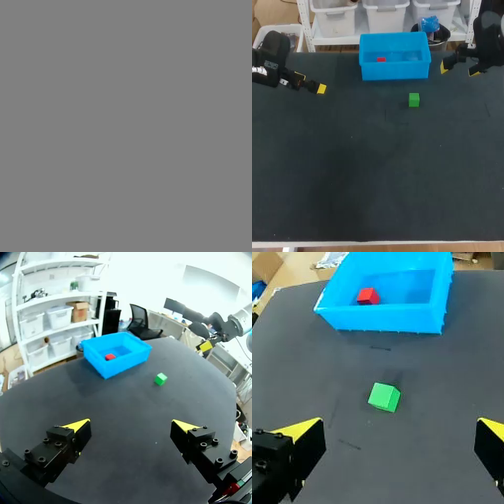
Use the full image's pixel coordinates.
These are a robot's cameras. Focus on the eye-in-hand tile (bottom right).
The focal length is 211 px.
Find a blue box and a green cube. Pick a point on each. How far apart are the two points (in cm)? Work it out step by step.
Blue box: at (380, 319), depth ~ 32.4 cm
Green cube: at (384, 396), depth ~ 26.6 cm
Difference in the image plane ~ 10.7 cm
Depth difference = 32.4 - 26.6 = 5.8 cm
Distance = sqrt(difference in the image plane**2 + depth difference**2) = sqrt(10.7**2 + 5.8**2) = 12.2 cm
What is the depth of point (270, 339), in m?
0.479
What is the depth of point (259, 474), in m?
0.044
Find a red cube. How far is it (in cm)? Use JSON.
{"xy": [365, 297], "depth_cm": 37.5}
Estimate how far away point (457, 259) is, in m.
1.442
